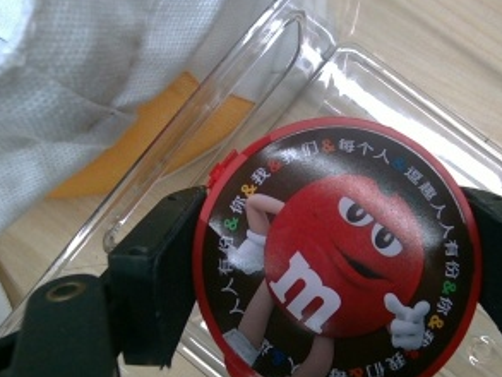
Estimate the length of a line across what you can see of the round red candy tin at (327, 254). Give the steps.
Real span: about 5.7 cm
Edges: (194, 254), (478, 254)
Span in the image = 478 - 194 = 284 px
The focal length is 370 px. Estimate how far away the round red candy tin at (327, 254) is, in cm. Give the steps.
Depth = focal length * real span / span in the image = 370 * 5.7 / 284 = 7.4 cm
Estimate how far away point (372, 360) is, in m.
0.070
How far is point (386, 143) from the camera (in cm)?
7.4
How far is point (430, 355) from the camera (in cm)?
7.1
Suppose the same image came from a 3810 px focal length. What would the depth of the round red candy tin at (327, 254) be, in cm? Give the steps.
Depth = focal length * real span / span in the image = 3810 * 5.7 / 284 = 76.5 cm
